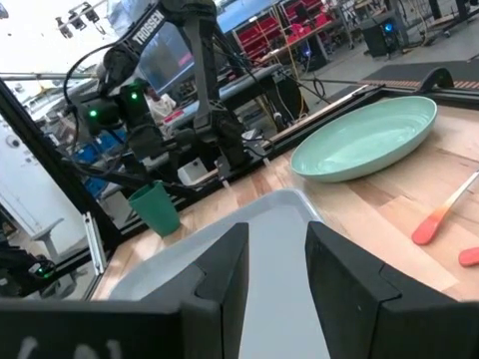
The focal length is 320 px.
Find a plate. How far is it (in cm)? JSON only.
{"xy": [370, 138], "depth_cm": 61.8}
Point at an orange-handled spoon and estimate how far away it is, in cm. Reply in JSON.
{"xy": [475, 255], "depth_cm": 27.7}
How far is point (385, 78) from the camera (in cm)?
449.8
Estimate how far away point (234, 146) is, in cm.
76.9
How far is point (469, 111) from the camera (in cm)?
50.7
